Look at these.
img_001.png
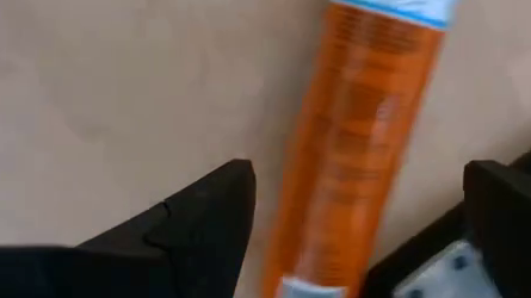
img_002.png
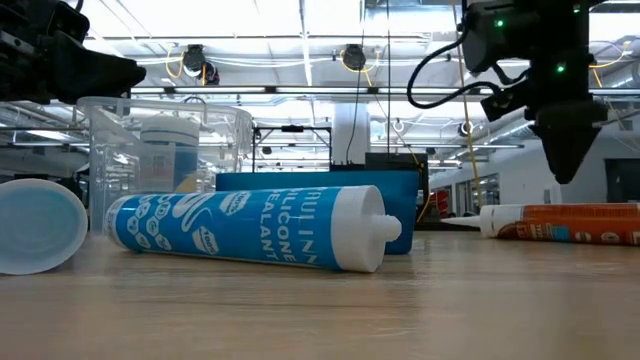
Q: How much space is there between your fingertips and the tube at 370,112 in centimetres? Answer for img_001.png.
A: The gap is 4.1 cm.
